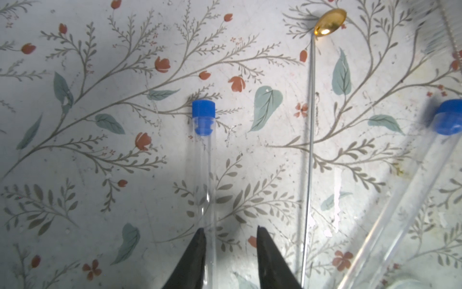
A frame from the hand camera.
Toward the thin rod located at (311, 89): must the blue-capped test tube located at (207, 181) shift left or right in the frame?
[A] right
[B] left
[A]
Relative to the thin rod located at (311, 89), is the blue-capped test tube located at (207, 181) up or down in the image?
[A] up
[B] down
[B]
